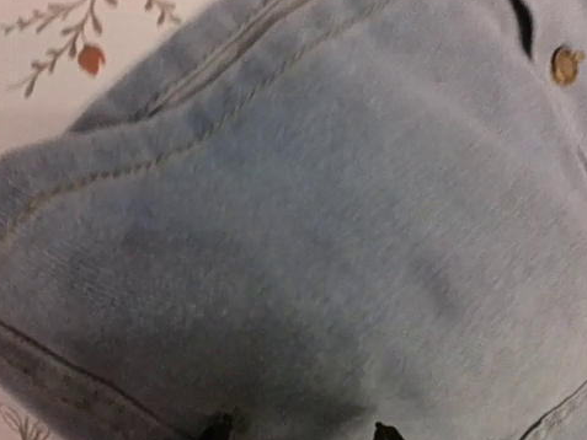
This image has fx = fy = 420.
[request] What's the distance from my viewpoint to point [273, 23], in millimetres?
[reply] 117
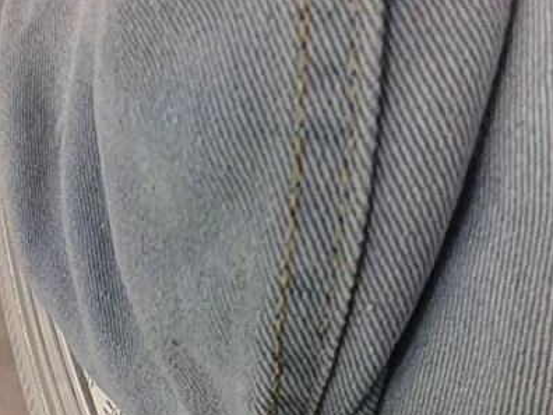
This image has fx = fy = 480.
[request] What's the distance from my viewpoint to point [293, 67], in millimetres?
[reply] 66
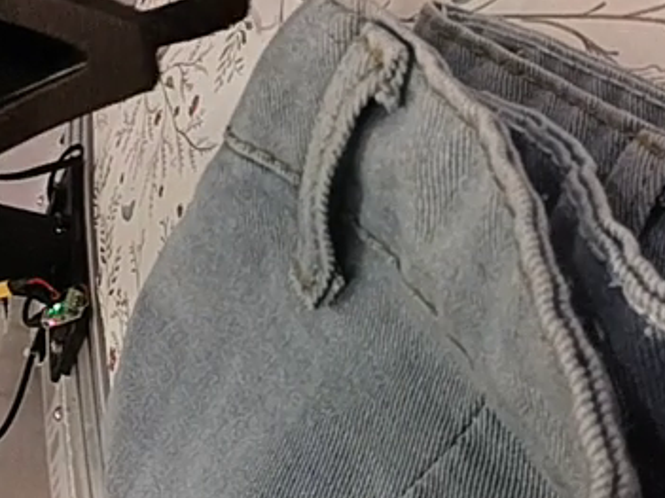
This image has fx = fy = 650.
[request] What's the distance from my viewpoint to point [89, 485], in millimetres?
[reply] 350
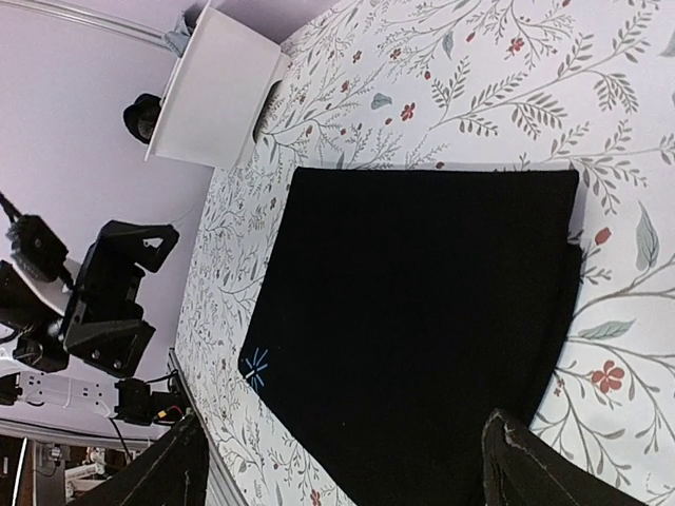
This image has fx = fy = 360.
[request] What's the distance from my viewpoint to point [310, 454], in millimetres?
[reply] 289
